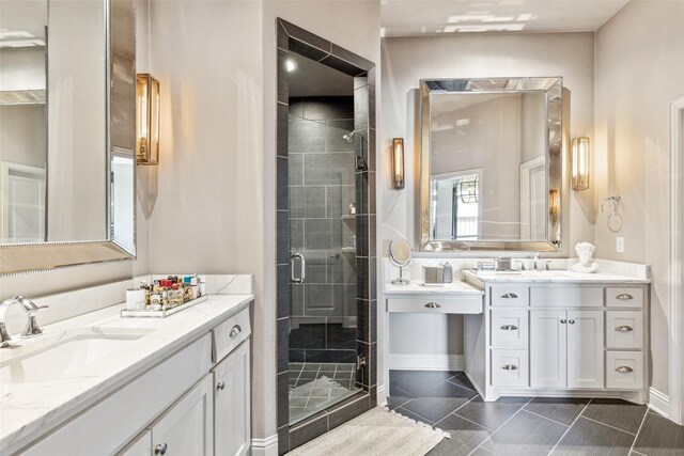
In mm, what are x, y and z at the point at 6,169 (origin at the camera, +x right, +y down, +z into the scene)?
(-1161, -204, 1234)

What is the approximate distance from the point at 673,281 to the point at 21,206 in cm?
366

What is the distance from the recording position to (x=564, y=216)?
10.7 feet

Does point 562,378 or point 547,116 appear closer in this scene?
point 562,378

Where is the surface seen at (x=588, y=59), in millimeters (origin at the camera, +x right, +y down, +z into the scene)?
(2252, -1544, 3258)

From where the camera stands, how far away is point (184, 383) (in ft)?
4.23

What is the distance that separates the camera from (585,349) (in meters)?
2.69

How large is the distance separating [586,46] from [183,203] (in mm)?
3699

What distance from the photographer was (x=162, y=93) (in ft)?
6.70

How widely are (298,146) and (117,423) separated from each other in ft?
9.00

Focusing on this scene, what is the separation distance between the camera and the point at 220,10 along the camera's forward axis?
6.68ft

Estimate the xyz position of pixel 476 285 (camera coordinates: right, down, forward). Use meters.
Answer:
(1.11, 0.48, 2.94)

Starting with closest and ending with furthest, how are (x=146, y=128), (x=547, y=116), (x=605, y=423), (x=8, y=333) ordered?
(x=8, y=333), (x=146, y=128), (x=605, y=423), (x=547, y=116)

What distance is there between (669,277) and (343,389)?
7.93ft

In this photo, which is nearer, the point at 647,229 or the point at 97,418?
the point at 97,418

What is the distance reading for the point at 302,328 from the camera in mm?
3193

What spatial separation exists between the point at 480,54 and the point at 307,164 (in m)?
1.89

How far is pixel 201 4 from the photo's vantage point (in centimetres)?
204

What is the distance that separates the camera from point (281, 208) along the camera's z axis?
210 centimetres

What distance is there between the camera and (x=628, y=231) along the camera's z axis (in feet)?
9.29

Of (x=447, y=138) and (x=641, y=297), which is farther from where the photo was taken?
(x=447, y=138)

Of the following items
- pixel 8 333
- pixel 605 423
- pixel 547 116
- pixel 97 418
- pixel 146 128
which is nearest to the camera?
pixel 97 418

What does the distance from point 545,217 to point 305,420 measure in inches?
104
